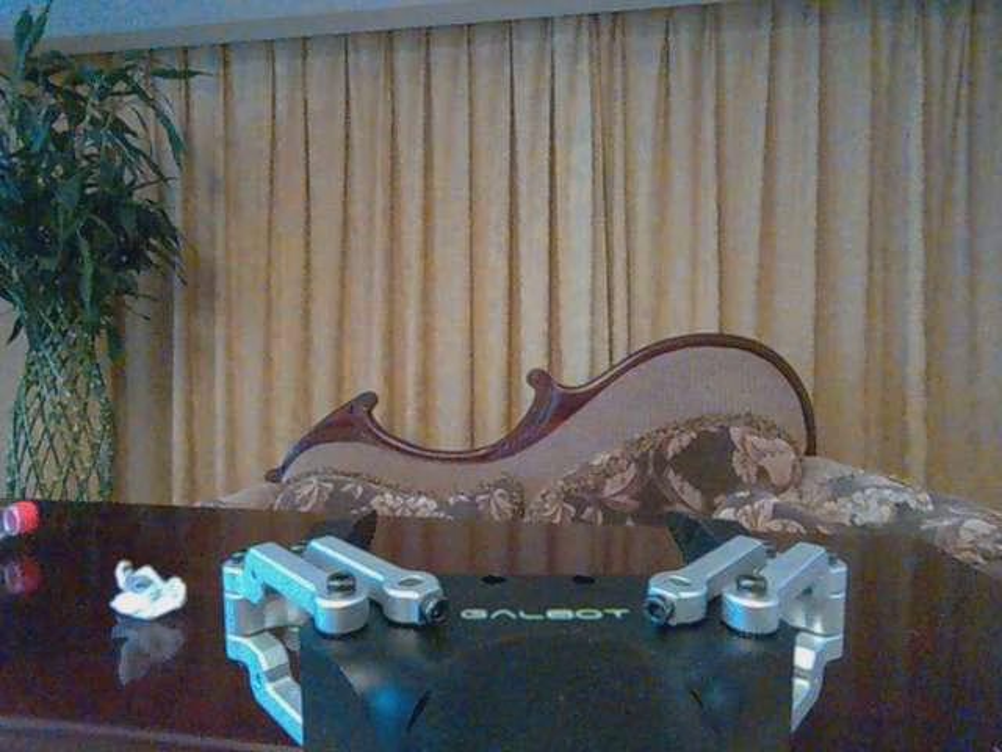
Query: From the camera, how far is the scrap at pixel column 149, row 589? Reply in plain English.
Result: The z-distance from the camera to the scrap at pixel column 149, row 589 is 46.0 cm.
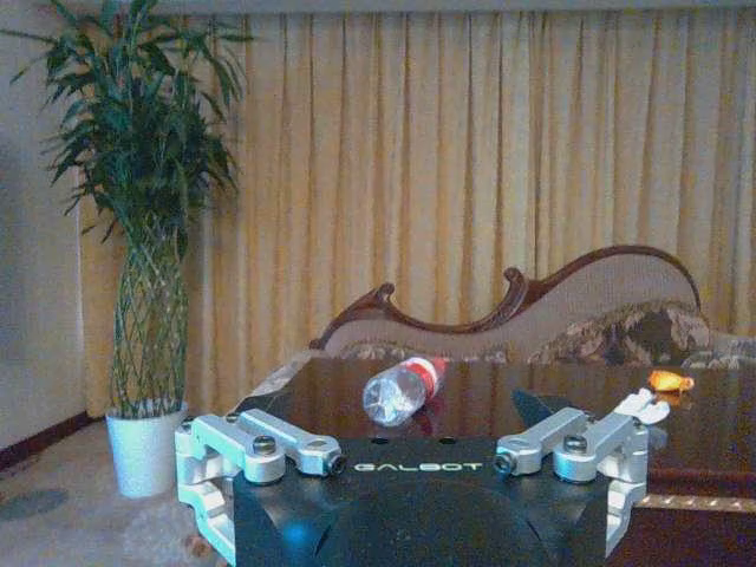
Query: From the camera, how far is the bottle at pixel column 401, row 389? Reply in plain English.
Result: The z-distance from the camera to the bottle at pixel column 401, row 389 is 56.0 cm.
